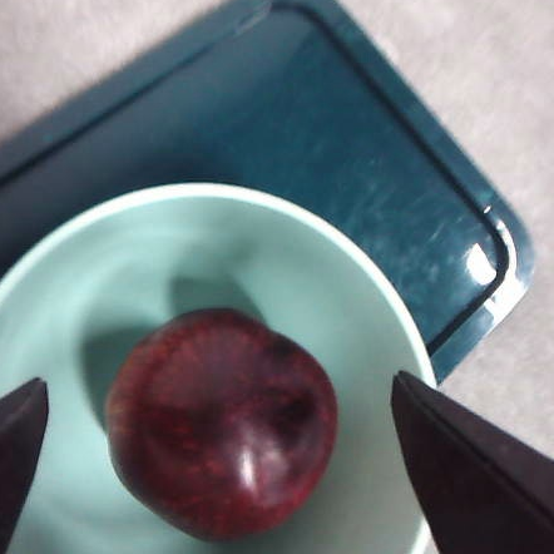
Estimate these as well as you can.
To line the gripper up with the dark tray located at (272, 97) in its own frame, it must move 0.05 metres up.
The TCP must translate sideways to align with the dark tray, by 0.02 metres right.
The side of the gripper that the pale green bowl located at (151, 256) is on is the left.
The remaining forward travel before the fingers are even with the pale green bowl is 0.07 metres.
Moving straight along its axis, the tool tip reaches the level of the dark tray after 0.13 metres.
